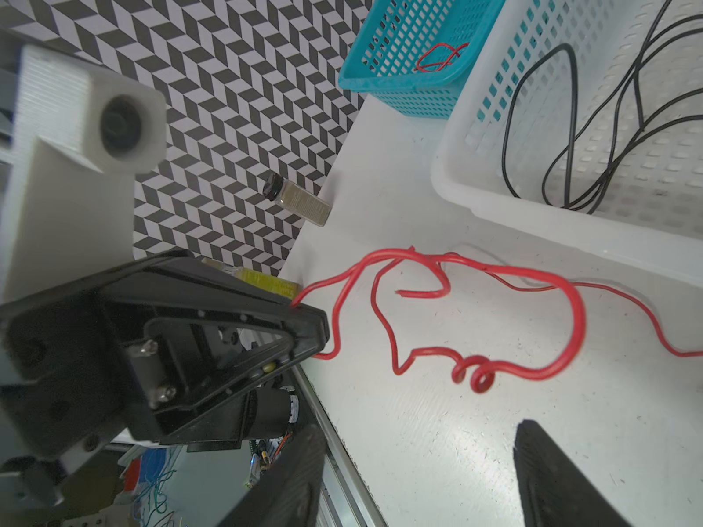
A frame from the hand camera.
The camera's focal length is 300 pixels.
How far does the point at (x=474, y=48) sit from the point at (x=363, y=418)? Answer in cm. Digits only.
37.4
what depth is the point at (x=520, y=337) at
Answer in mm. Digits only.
236
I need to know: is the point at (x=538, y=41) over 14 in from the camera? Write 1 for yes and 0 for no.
0
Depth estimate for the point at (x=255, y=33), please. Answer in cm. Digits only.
55.4
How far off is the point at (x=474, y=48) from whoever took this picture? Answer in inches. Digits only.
9.7
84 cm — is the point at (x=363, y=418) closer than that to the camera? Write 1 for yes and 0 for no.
1
